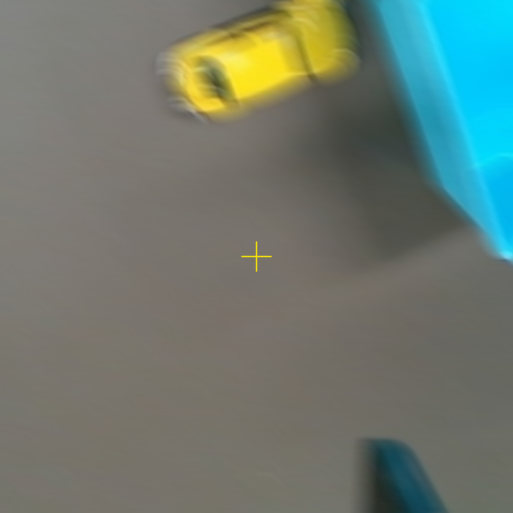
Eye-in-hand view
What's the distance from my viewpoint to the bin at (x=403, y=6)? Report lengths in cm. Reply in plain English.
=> Estimated at 38.4cm.
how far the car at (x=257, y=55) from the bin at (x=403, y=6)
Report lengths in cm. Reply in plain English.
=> ~9.0cm
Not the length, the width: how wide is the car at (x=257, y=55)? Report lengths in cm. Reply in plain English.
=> Approximately 4.5cm.
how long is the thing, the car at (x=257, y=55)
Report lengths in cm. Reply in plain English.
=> That's around 10.8cm.
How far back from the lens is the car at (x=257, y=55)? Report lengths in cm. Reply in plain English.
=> The camera is 43.8cm from the car at (x=257, y=55).
